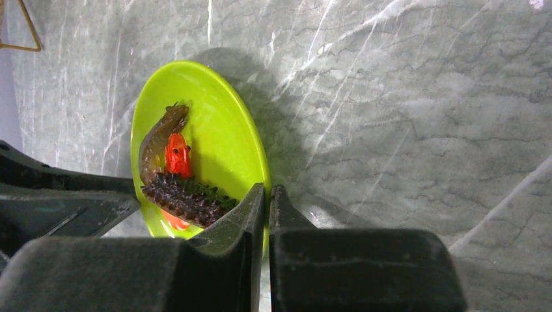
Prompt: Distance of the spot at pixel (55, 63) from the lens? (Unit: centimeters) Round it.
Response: approximately 35 cm

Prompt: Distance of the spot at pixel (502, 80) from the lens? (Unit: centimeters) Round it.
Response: approximately 10 cm

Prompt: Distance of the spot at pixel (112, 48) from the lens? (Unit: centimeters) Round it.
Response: approximately 26 cm

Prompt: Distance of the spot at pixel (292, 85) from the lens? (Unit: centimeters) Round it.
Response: approximately 15 cm

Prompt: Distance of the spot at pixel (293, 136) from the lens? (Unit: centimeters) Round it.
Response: approximately 15 cm

